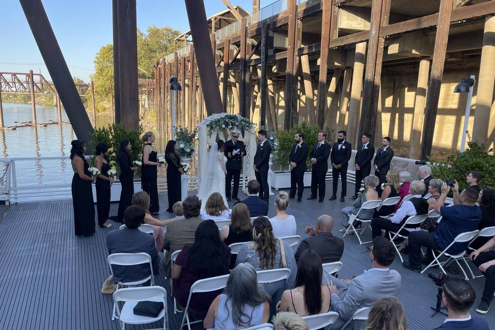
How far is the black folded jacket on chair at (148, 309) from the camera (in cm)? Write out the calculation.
Edges: (133, 307), (162, 310)
Actual span ≈ 25.1 cm
Span in pixels = sqrt((162 - 133)^2 + (310 - 307)^2) = 29 px
Focal length ≈ 320 px
Distance from the camera = focal length * actual span / span in pixels = 320 * 25.1 / 29 = 277.0 cm
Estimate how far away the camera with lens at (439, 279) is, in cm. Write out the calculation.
Edges: (428, 276), (448, 276)
Actual span ≈ 22.5 cm
Span in pixels = 448 - 428 = 20 px
Distance from the camera = focal length * actual span / span in pixels = 320 * 22.5 / 20 = 360.0 cm
